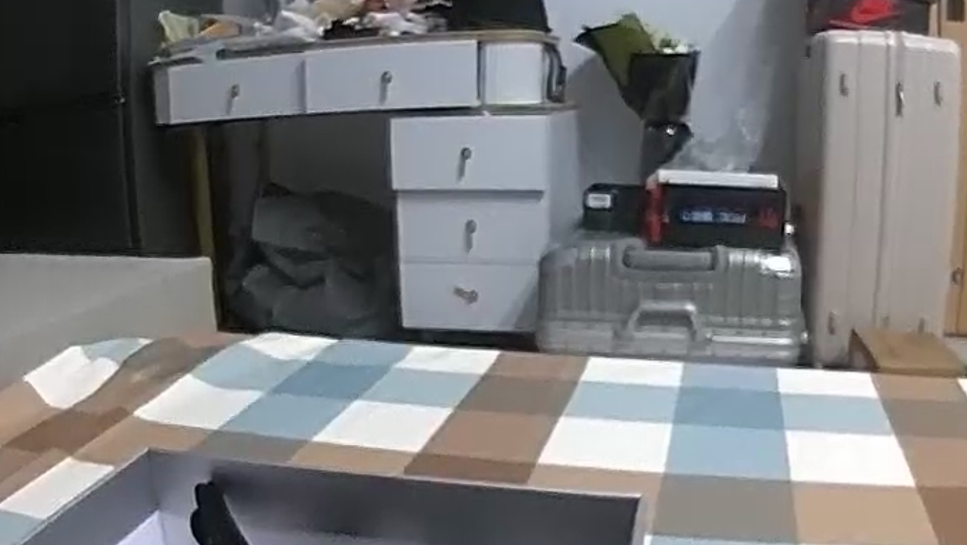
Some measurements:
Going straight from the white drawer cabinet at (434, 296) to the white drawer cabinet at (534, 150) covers 39 centimetres.
